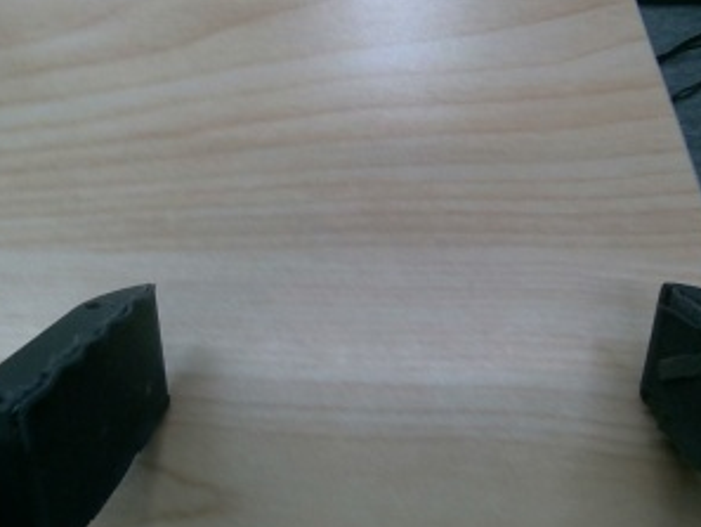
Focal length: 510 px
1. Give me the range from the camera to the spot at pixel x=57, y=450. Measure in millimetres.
61
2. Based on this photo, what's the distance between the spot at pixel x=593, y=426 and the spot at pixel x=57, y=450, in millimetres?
87
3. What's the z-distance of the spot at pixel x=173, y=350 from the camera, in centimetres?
10.3
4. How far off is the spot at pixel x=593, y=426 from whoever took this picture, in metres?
0.094
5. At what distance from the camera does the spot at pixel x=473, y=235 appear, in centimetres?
11.3
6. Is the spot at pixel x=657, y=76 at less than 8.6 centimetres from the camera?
No
